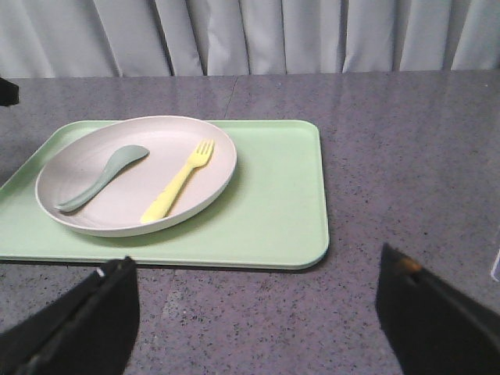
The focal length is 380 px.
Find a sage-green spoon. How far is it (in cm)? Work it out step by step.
Position in the image: (127, 154)
Edges: (58, 210), (140, 146)
Size in the image = sqrt((140 - 58)^2 + (210 - 146)^2) = 104 px
True size ≈ 12.7 cm
Distance = focal length * true size / size in the image = 380 * 12.7 / 104 = 46.4 cm
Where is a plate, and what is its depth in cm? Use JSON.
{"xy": [170, 137], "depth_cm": 52.4}
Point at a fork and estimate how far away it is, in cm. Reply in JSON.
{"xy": [198, 158], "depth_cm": 48.2}
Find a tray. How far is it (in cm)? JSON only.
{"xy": [268, 222], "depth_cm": 39.4}
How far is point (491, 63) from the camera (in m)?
0.669
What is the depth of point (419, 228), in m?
0.378
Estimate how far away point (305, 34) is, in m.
0.676
